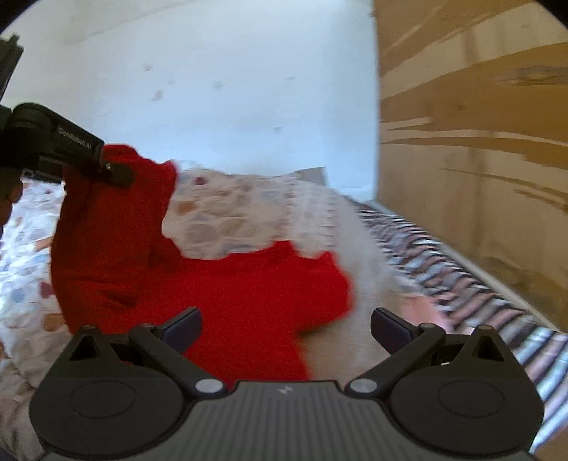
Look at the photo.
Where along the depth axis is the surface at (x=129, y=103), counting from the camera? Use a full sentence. The z-distance from the camera to the surface at (x=129, y=103) is 133.4 cm.
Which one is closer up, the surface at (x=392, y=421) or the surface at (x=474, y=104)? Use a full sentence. Between the surface at (x=474, y=104) and the surface at (x=392, y=421), the nearer to the camera turns out to be the surface at (x=392, y=421).
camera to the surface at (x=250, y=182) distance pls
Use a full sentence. Looking through the camera, the surface at (x=250, y=182) is about 81.9 cm away.
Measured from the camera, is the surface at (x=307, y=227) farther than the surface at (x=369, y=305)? yes
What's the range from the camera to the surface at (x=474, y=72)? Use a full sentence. As far as I can tell, the surface at (x=474, y=72) is 51.6 cm from the camera.
